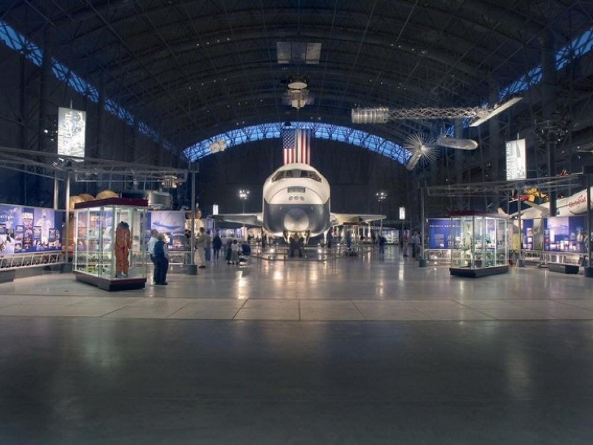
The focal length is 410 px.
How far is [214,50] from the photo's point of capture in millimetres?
34906

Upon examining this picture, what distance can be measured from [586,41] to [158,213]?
26282 millimetres

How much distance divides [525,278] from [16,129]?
2661cm

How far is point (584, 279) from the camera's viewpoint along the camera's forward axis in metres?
14.6

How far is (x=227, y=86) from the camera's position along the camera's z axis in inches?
1730

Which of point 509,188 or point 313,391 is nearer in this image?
point 313,391

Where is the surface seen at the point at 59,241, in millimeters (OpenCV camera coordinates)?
(-9756, 767, 16750)

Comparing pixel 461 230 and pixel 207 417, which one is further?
pixel 461 230

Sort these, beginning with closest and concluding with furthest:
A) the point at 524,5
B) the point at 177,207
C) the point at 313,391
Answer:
the point at 313,391
the point at 524,5
the point at 177,207

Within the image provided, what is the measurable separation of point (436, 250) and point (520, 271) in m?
5.35

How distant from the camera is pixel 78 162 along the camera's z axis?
16.2 m

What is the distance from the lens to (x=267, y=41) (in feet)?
112

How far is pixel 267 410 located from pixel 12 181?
25.7 meters

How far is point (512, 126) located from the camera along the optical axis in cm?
3431

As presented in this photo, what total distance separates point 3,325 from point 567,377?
817 centimetres

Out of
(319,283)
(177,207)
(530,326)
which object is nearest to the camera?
(530,326)

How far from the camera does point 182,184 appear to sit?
58.2 m

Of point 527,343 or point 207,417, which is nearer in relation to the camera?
point 207,417

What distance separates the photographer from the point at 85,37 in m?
27.2

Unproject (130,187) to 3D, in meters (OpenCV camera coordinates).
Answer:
(-16.25, -3.46, 39.97)

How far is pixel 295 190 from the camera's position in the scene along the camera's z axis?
61.0 feet

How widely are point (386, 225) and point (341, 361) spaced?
62993 millimetres

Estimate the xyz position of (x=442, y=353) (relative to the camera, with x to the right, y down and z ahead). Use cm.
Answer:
(191, 172, 535)
